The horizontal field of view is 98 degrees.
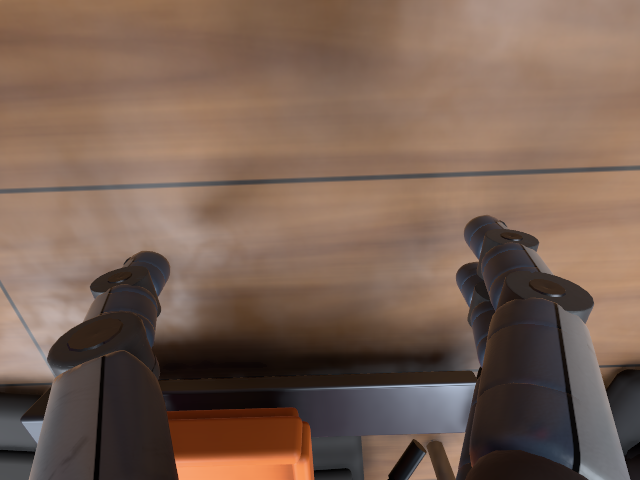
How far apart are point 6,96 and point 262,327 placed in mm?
169

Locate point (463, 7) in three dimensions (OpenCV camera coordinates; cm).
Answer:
(5.9, -9.5, 11.3)

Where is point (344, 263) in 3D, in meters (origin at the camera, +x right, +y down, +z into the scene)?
(0.014, 0.014, 0.161)

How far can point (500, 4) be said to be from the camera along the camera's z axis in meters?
0.11

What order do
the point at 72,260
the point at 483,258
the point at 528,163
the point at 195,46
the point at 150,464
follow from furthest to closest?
the point at 72,260 > the point at 528,163 > the point at 195,46 > the point at 483,258 > the point at 150,464

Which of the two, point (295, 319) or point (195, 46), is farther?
point (295, 319)

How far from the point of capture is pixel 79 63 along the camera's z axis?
0.12 metres

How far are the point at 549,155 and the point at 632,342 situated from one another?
0.16 meters

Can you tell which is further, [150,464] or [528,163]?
[528,163]

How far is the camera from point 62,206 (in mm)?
146

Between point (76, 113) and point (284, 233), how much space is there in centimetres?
11.1

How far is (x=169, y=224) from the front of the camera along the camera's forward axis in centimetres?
15.1

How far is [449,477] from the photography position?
0.20m

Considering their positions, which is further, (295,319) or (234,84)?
(295,319)

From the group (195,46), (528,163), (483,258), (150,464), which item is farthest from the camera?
(528,163)

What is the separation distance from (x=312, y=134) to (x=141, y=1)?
0.278 feet

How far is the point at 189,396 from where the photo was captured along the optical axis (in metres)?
0.16

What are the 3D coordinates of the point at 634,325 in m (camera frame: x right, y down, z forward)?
(0.207, 0.056, 0.182)

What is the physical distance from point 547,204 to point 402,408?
0.462ft

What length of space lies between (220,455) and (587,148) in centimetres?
22.0

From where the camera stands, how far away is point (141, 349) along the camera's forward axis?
7.6 centimetres

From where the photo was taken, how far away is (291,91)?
0.12 meters

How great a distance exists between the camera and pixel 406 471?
201mm
